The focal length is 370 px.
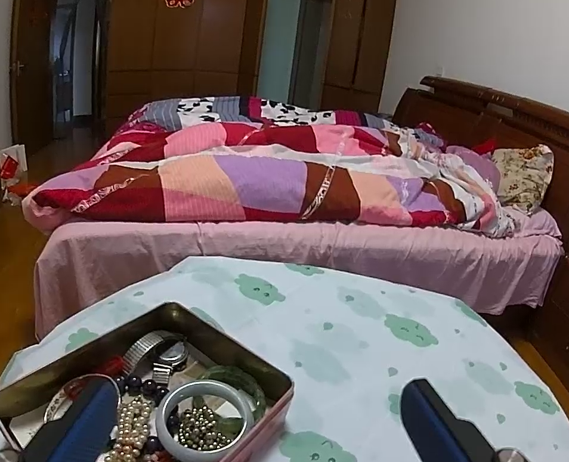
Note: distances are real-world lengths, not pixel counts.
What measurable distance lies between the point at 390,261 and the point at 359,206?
18.8 cm

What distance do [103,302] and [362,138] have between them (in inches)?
50.66

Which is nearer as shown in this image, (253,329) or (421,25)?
(253,329)

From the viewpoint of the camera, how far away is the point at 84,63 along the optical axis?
12.881 ft

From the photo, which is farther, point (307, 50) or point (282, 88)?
point (282, 88)

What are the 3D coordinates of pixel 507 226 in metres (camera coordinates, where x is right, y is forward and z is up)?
(0.889, 1.262, 0.046)

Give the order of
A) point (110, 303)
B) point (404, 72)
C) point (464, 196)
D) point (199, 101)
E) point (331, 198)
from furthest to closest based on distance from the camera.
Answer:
1. point (404, 72)
2. point (199, 101)
3. point (464, 196)
4. point (331, 198)
5. point (110, 303)

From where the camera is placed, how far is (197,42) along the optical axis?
9.546 feet

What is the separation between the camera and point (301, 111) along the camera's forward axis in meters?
2.298

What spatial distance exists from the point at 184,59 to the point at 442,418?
3409 millimetres

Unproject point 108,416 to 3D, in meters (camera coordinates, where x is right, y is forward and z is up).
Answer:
(-0.055, 0.094, -0.057)

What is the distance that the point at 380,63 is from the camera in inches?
133.59

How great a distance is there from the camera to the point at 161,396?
26.9 centimetres

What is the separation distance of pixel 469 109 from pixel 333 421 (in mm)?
2442

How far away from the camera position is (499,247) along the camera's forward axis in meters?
1.201

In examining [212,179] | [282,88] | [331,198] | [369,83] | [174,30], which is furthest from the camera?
[282,88]

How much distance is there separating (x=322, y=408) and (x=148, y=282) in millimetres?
267

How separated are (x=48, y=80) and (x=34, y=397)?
163.78 inches

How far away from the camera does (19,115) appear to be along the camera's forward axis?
103.50 inches

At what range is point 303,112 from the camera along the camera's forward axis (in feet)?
7.498

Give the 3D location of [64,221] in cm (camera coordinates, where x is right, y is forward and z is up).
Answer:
(-58.4, 85.2, 4.2)

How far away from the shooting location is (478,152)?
5.833 ft

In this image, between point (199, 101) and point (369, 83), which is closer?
point (199, 101)
